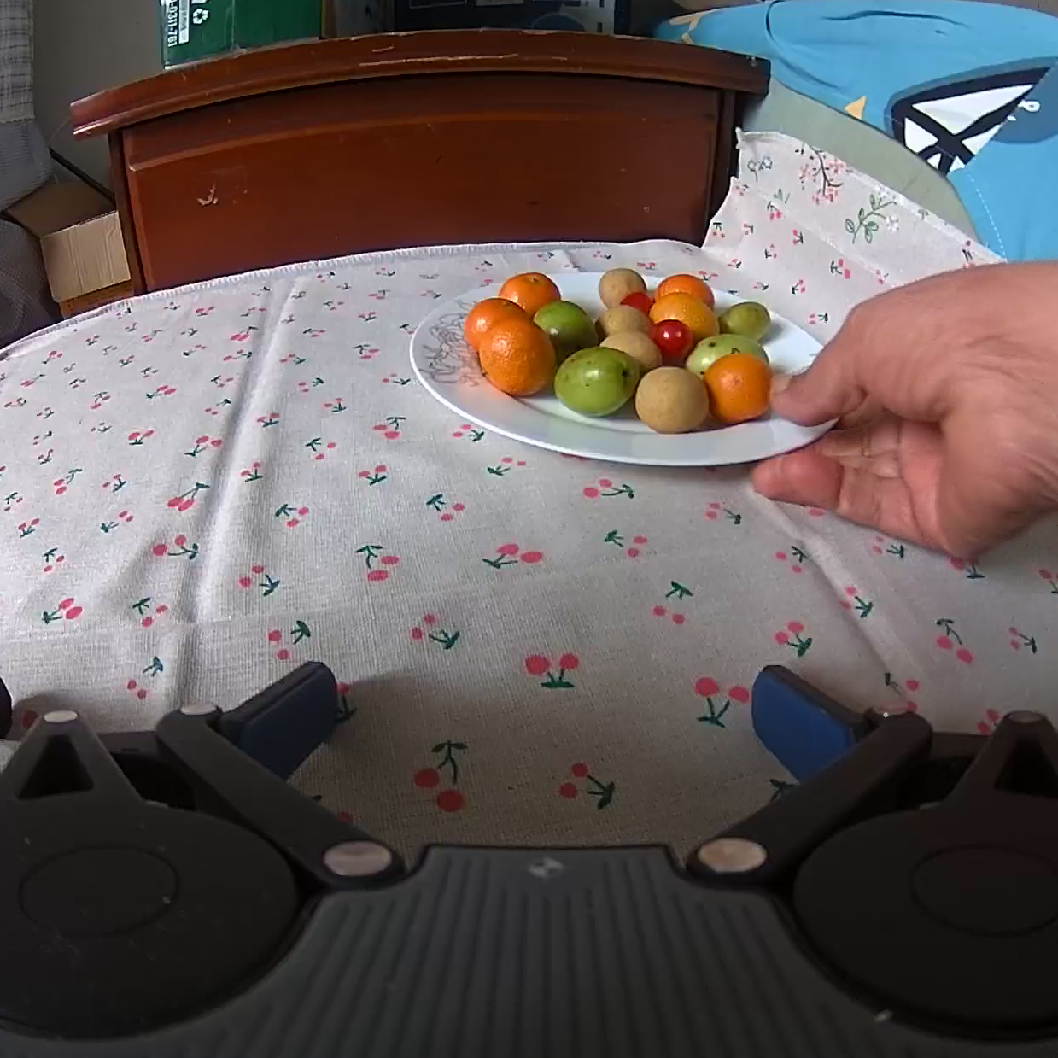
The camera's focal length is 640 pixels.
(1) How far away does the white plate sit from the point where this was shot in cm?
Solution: 26.6cm.
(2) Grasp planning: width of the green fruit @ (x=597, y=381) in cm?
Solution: 3.0cm.
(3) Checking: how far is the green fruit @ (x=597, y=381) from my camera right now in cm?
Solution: 23.5cm.
